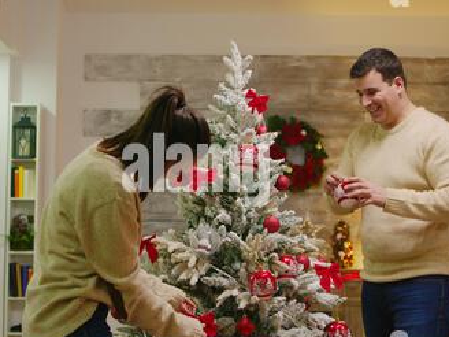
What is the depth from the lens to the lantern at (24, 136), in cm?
509.4
